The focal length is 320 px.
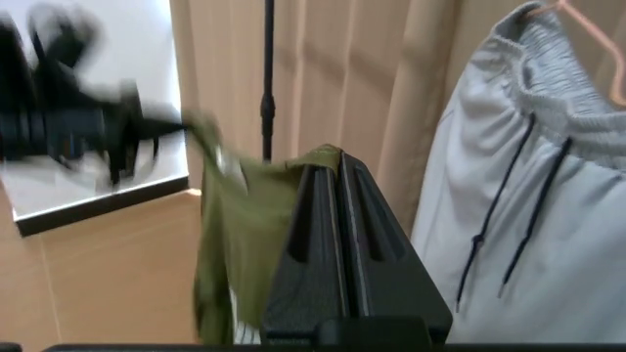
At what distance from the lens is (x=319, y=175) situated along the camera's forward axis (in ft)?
0.363

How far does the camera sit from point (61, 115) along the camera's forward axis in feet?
0.909

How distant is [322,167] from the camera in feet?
0.371

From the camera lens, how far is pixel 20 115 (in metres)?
0.267

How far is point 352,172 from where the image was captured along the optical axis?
0.376 ft
